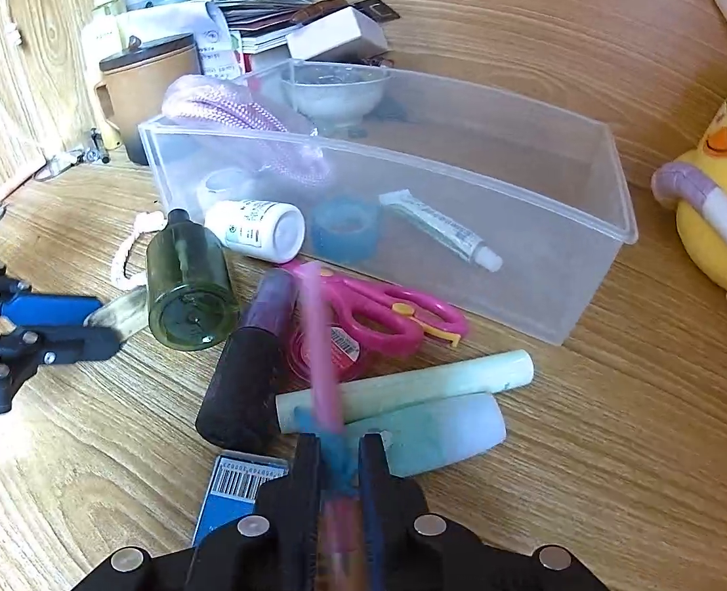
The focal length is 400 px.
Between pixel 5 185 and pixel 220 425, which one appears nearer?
pixel 220 425

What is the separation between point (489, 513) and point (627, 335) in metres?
0.134

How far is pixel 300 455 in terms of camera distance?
0.103m

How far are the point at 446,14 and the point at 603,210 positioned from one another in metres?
0.268

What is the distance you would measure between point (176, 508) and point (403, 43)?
0.426 meters

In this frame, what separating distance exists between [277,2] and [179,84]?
0.193 meters

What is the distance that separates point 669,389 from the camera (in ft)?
0.545

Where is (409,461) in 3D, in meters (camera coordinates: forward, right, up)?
(0.132, 0.017, -0.057)

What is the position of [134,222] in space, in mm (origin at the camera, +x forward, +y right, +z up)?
(264, -168, 59)

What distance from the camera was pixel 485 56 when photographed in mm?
332

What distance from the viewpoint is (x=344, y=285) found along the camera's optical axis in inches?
7.38

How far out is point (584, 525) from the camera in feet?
0.398

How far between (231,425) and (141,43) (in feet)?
1.229

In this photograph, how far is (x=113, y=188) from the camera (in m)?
0.310

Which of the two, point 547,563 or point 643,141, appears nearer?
point 547,563

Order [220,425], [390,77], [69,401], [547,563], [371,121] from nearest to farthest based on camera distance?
[547,563] < [220,425] < [69,401] < [390,77] < [371,121]

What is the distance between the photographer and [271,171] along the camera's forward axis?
0.191 m

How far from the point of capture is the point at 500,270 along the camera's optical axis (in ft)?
0.567

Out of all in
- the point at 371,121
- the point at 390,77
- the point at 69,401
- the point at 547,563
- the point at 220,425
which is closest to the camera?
the point at 547,563

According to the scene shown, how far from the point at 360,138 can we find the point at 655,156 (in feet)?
0.939

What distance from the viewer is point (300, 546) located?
2.70 inches

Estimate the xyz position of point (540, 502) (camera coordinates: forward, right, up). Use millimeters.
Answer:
(130, 69, -76)
